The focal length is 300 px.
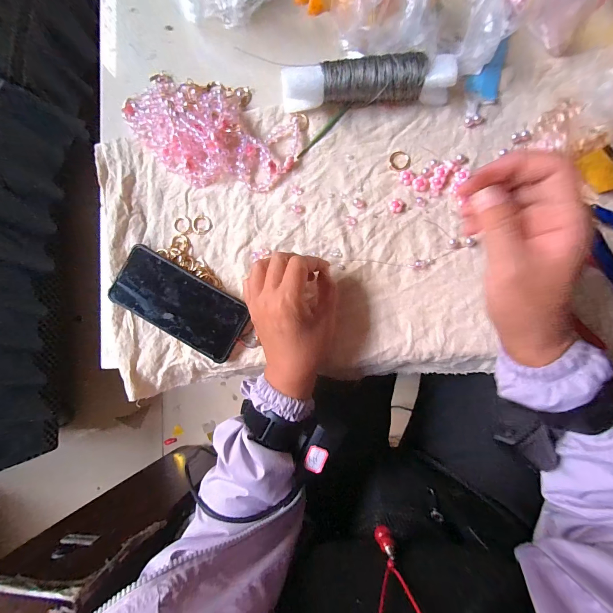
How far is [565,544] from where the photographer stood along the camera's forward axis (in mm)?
230

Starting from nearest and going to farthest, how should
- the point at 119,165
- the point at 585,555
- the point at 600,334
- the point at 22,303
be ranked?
the point at 585,555, the point at 600,334, the point at 119,165, the point at 22,303

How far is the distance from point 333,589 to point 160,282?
0.369m

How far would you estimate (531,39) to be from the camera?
1.077ft

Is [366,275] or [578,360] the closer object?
[578,360]

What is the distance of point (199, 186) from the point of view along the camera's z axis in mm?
361

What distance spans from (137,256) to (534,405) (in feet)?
1.335

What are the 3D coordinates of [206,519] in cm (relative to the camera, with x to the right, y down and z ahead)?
(-10.1, 21.3, 29.4)

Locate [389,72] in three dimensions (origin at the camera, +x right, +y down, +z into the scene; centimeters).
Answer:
(8.5, -24.1, 30.8)

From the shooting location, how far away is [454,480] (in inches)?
14.51

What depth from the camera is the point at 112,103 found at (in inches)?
15.04

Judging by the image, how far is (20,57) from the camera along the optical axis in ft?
2.247

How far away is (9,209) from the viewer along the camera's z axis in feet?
2.185

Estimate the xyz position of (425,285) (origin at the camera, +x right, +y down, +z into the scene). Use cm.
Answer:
(13.0, -2.4, 32.9)

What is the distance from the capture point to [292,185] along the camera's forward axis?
0.350m

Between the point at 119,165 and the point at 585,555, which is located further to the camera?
the point at 119,165

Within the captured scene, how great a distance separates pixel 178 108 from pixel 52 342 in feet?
2.576

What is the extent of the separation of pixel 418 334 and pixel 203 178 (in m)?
0.312

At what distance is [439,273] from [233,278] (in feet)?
0.767

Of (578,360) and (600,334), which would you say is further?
(600,334)

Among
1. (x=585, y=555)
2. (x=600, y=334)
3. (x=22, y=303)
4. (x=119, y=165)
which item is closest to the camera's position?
(x=585, y=555)

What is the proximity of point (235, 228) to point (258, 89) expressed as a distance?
17.9cm

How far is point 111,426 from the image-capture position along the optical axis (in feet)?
2.916
